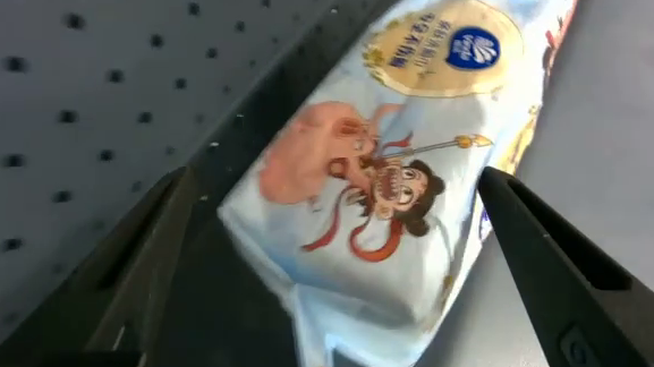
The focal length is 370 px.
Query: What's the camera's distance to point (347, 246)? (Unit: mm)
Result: Somewhere near 111 mm.
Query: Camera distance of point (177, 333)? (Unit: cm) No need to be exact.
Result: About 21 cm.
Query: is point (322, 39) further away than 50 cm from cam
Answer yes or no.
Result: no
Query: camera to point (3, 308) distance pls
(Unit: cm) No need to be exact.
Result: 16 cm, roughly.
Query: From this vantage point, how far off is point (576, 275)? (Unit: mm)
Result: 83 mm or so.
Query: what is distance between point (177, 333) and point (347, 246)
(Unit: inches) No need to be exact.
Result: The distance is about 6 in.
